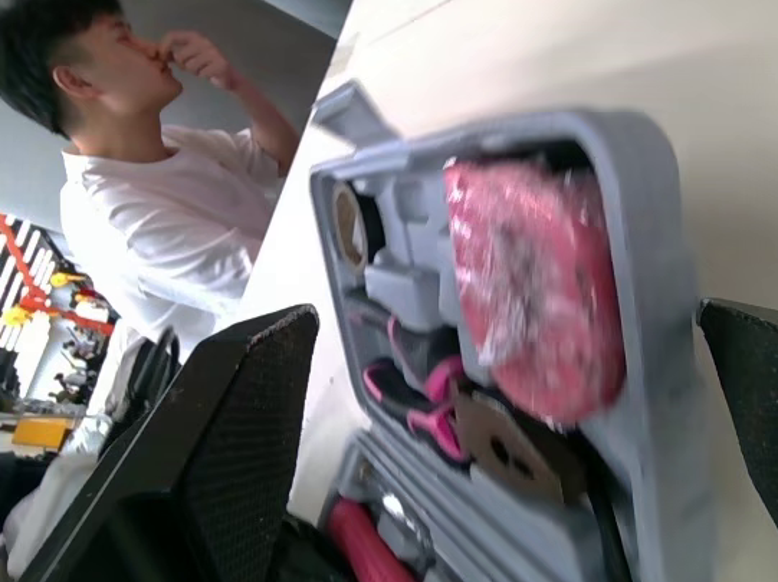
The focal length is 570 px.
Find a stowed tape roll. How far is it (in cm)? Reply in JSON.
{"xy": [355, 216], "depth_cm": 21.6}
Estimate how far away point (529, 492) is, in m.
0.142
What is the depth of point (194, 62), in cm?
90.3
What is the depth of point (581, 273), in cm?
9.1
